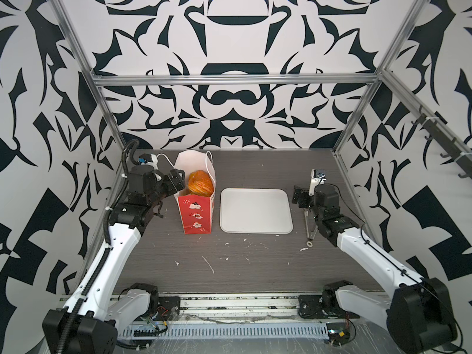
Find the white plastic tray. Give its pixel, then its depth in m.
(242, 210), 0.985 m
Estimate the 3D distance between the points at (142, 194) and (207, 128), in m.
0.690
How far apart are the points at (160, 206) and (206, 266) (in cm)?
33.2
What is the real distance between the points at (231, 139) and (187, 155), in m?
0.435
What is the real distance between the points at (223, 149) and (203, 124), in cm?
20.4
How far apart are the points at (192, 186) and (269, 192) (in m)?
0.377
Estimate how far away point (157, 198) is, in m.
0.622
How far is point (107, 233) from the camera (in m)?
0.480
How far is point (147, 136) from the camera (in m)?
1.208
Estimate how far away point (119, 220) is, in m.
0.522
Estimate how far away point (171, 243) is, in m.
0.899
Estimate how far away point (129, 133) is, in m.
1.201
